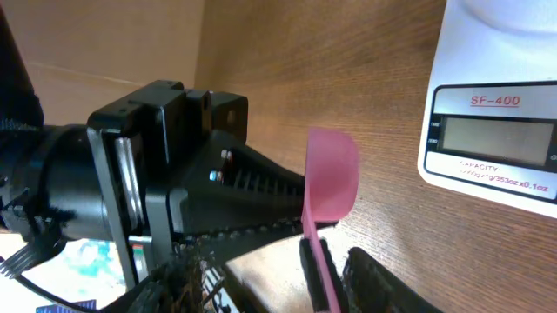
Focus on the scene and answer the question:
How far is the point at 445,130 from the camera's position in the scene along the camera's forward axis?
173 mm

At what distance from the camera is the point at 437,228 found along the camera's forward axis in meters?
0.191

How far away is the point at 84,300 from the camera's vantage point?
7.218 ft

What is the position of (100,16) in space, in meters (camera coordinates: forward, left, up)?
(0.706, 0.443, 0.354)

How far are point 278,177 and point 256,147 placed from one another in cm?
29.6

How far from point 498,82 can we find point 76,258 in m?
2.746

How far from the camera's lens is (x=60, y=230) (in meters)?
0.127

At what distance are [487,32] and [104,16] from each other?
0.836m

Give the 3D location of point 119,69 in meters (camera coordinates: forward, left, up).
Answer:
(0.741, 0.413, 0.230)

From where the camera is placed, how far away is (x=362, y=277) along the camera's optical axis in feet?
0.255

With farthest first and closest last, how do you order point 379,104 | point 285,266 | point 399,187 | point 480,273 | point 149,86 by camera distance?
point 285,266, point 379,104, point 399,187, point 480,273, point 149,86

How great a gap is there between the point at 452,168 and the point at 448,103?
3.9 cm

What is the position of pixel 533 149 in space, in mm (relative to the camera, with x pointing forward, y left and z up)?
(137, -126, 3)

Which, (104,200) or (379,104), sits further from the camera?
(379,104)

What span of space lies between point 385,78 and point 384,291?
0.210m

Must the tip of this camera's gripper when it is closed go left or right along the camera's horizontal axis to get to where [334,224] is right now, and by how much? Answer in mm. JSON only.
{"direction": "right", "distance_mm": 29}

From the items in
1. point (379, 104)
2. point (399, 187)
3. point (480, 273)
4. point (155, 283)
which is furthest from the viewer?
point (379, 104)

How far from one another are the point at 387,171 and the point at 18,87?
236 millimetres

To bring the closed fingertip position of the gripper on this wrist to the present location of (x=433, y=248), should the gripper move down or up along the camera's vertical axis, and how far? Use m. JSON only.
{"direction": "down", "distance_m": 0.028}

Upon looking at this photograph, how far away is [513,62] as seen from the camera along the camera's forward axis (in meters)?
0.142

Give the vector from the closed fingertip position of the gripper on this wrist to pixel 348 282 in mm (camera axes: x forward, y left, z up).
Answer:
(-5, -23, -5)

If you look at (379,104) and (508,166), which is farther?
(379,104)

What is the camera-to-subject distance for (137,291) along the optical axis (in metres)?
0.063

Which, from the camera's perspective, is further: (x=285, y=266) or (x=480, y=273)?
(x=285, y=266)

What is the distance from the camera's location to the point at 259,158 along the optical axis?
0.500ft

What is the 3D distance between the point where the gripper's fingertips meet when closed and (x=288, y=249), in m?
0.259

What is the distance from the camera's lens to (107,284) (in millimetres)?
2268
